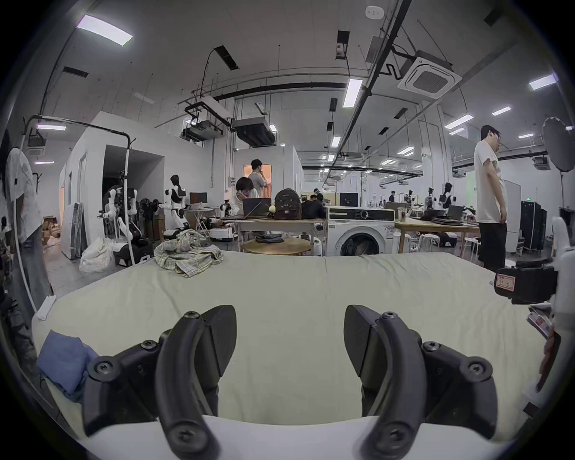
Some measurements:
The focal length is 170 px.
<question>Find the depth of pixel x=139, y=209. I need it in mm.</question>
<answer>3335 millimeters</answer>
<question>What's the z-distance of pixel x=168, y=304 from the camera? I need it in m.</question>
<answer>0.405 meters</answer>
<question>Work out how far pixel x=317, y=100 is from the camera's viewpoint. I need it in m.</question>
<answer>5.423 meters</answer>
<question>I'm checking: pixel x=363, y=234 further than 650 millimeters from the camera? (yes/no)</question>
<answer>Yes</answer>
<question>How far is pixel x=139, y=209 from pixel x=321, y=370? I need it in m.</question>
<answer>5.063 meters</answer>
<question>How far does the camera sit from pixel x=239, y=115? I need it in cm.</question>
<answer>539.8 centimeters</answer>
